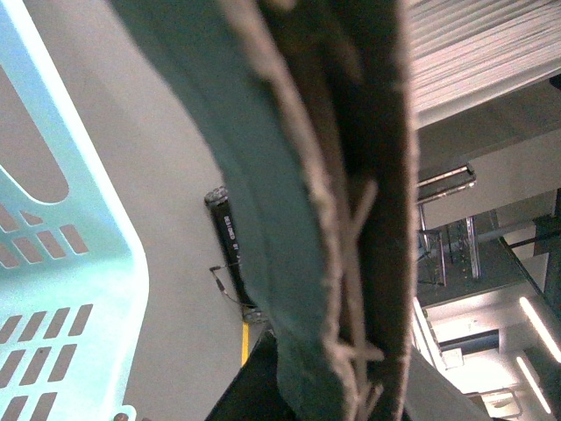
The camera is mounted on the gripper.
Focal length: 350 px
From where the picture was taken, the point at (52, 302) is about 232 mm away.
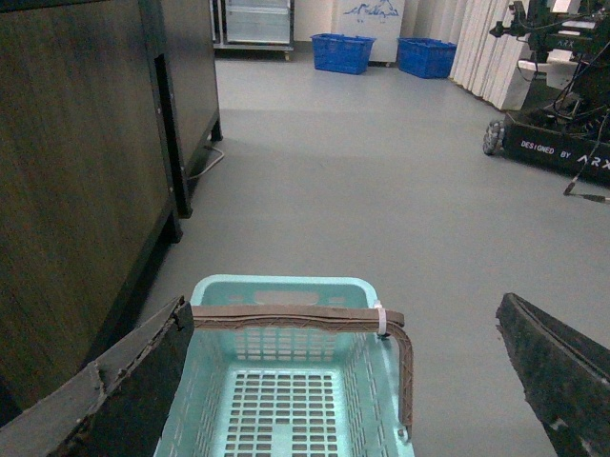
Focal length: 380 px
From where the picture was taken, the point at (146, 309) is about 797 mm away.
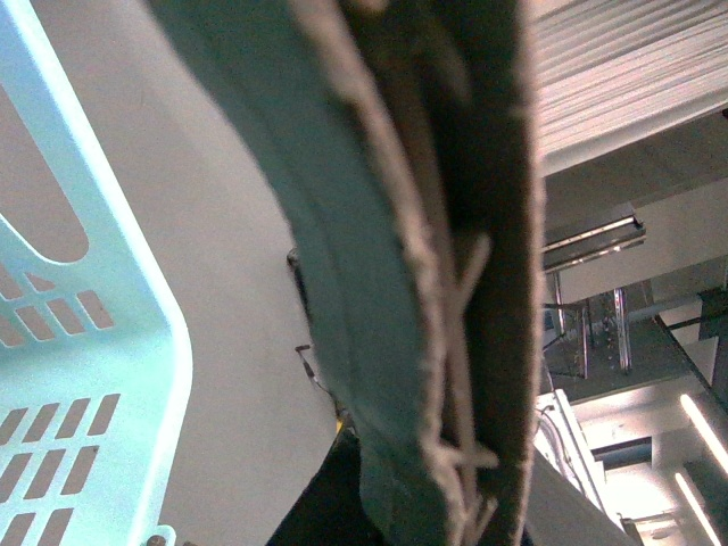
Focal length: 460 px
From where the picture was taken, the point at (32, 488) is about 222 mm away.
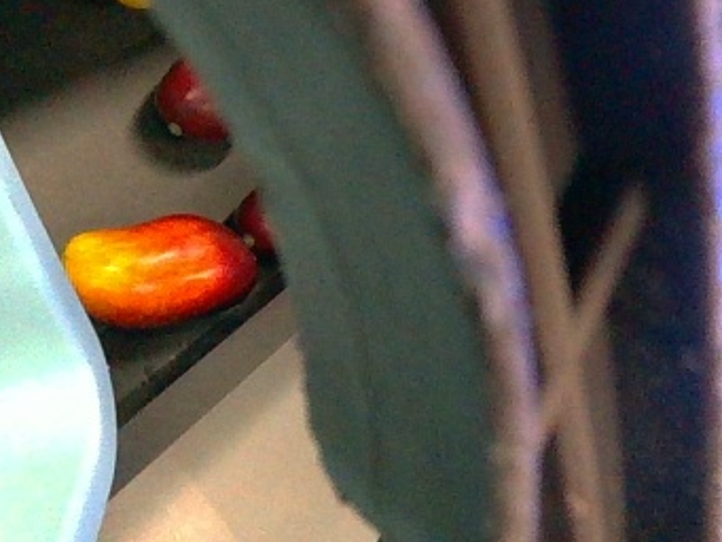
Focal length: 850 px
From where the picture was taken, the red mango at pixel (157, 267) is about 518 mm away.
